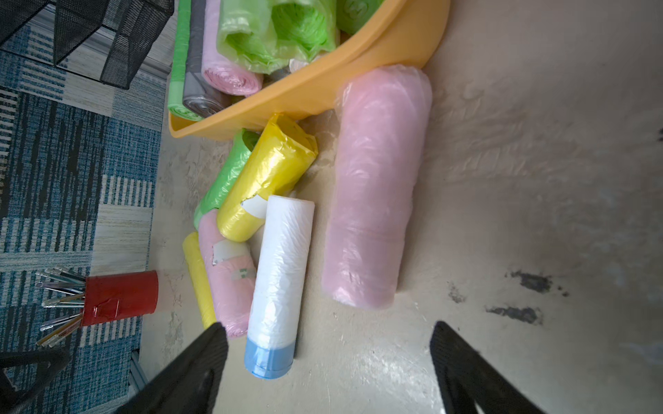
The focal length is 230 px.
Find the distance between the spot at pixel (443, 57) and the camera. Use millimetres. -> Looks like 157 millimetres.
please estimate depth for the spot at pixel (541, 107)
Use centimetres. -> The camera is 12.4 centimetres from the spot at pixel (541, 107).
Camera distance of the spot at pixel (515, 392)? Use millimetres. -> About 62 millimetres from the camera.
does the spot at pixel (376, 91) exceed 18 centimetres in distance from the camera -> no
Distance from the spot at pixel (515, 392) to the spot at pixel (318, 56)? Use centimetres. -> It's about 19.3 centimetres.
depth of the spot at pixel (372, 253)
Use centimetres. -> Its depth is about 13.6 centimetres.
